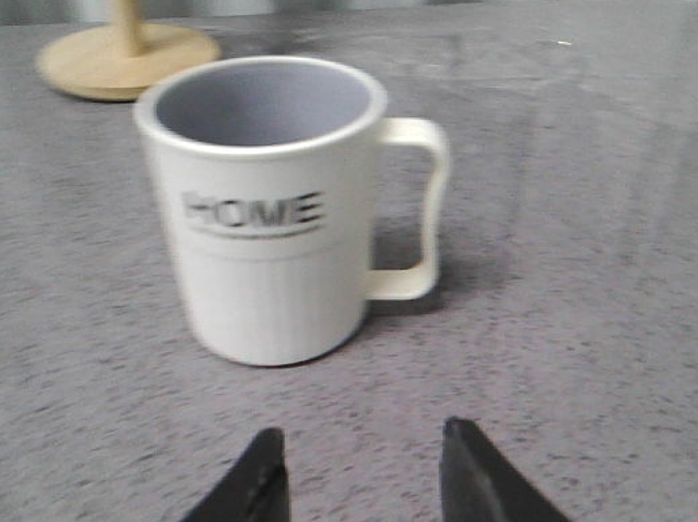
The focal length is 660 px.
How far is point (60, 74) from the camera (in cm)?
46.7
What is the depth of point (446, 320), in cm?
28.6
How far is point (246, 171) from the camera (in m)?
0.204
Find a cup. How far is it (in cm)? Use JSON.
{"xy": [299, 207], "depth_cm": 21.6}
